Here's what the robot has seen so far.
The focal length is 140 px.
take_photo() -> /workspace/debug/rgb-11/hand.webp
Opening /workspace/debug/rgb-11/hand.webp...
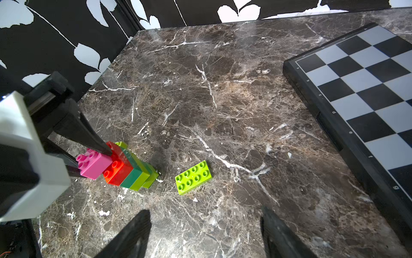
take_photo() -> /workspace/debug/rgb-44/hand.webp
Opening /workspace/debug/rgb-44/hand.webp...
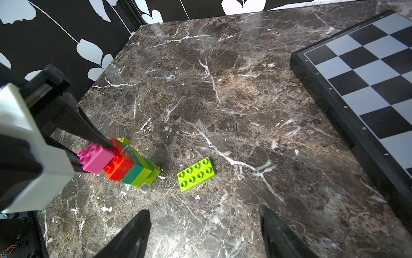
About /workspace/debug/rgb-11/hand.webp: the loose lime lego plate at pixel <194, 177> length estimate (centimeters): 6.3
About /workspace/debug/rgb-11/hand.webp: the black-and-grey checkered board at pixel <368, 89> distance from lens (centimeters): 19.6
